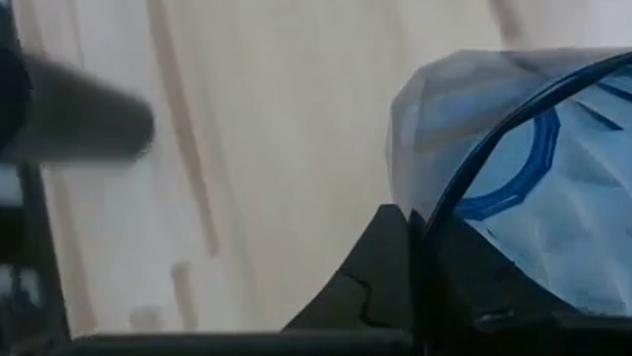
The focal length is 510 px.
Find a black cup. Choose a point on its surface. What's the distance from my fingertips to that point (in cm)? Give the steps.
Where the fingertips would meet: at (399, 221), depth ≈ 10.9 cm
Black cup: at (16, 110), depth ≈ 28.6 cm
Forward = object depth − fingertip depth = 28.6 − 10.9 = 17.7 cm
Right of the fingertips ≈ -20.1 cm
Down from the fingertips ≈ -3.2 cm
Straight-line distance = √(forward² + right² + down²) = √(17.7² + (-20.1)² + (-3.2)²) = 27.0 cm
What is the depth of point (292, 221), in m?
0.37
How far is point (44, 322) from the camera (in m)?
0.40
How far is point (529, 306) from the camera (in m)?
0.06
